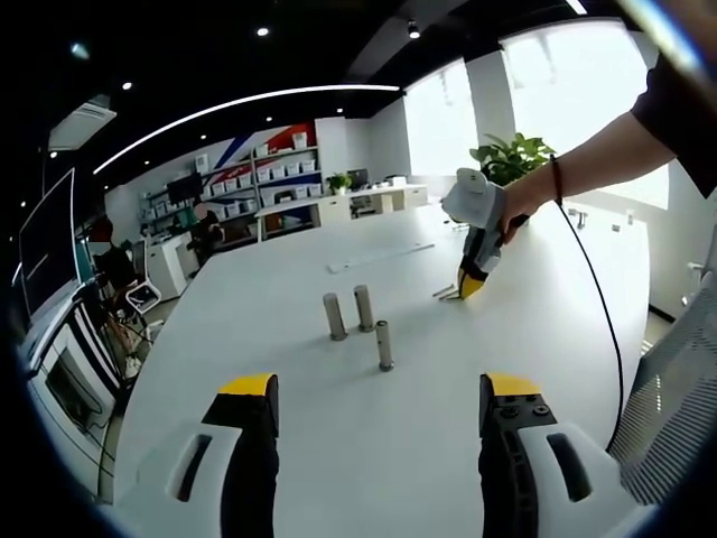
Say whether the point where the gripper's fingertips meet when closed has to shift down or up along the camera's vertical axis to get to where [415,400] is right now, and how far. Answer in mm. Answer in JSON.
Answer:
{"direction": "down", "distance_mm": 69}

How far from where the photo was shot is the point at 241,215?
4.381 meters

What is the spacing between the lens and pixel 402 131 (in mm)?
4130

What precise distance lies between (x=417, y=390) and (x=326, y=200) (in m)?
2.909

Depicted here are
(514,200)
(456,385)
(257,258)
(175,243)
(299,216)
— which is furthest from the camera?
(299,216)

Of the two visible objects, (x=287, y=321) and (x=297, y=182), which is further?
(x=297, y=182)

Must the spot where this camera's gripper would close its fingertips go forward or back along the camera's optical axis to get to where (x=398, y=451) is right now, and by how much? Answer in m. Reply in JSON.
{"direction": "forward", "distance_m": 0.045}

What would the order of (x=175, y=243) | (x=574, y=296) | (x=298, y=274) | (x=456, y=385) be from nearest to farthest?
1. (x=456, y=385)
2. (x=574, y=296)
3. (x=298, y=274)
4. (x=175, y=243)

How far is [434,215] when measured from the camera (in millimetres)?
1034

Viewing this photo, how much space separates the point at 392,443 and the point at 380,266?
0.415 m

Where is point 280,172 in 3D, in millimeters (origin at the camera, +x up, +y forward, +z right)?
(2169, 4520, -1978)

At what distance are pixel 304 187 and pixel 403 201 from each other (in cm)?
255.8

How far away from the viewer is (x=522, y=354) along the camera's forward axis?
234mm

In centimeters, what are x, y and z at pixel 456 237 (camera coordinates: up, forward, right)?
(11.1, 70.2, 26.0)

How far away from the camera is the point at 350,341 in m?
0.313

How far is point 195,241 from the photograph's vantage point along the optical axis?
2968 mm

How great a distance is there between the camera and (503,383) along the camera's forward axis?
3.36 inches

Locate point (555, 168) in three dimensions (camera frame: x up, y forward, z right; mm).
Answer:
(132, 213, 231)

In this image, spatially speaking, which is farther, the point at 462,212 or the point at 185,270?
the point at 185,270

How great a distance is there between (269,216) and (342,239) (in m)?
4.217

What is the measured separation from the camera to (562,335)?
0.240 metres

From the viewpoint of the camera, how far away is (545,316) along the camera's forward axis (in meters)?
0.287

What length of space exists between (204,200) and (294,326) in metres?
5.308

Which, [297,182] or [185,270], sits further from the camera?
[297,182]

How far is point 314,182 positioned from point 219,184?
2164 mm

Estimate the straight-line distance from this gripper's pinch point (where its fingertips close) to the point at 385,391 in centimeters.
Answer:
13.0

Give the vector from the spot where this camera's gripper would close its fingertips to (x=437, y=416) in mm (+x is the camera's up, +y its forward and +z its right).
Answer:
(-76, 73, 57)
